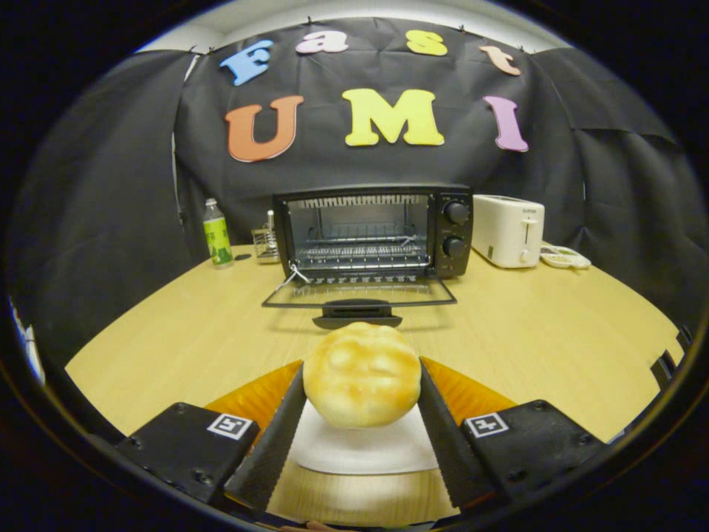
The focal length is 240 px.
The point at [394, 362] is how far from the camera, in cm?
about 11.2 centimetres
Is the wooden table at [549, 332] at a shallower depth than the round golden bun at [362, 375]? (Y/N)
N
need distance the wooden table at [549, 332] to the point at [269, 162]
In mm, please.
about 920 millimetres
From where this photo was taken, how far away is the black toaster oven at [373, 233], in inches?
about 23.9 inches
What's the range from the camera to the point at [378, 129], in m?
about 0.698 metres
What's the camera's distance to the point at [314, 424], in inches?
about 6.0 inches
